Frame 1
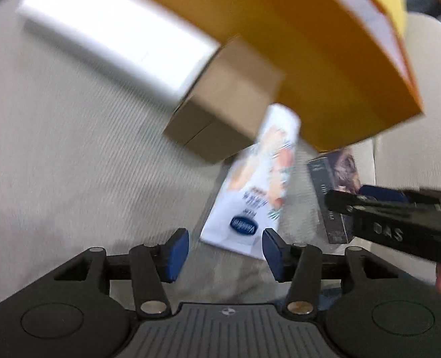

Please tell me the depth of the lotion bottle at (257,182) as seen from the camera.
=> About 19.8 centimeters.
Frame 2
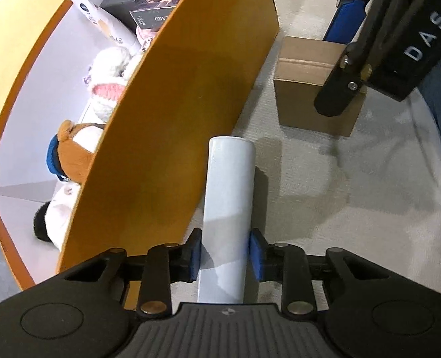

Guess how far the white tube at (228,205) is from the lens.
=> It's about 14.2 centimeters away.
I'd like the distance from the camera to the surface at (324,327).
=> It's about 5.1 centimeters away.
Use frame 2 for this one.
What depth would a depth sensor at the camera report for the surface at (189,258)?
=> Somewhere near 10.6 centimeters.
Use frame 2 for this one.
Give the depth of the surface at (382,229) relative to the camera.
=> It's 16.4 centimeters away.
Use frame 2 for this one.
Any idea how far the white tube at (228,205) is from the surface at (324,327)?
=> The distance is about 9.6 centimeters.
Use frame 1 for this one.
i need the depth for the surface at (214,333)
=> Close to 5.3 centimeters.
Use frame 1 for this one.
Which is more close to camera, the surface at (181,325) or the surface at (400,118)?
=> Closer: the surface at (181,325)
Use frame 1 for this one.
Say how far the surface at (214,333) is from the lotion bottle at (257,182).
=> ~15.2 centimeters
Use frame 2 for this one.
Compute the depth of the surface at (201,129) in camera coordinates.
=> The surface at (201,129) sits about 17.3 centimeters away.
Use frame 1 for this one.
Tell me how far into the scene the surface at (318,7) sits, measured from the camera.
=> 11.4 centimeters from the camera.
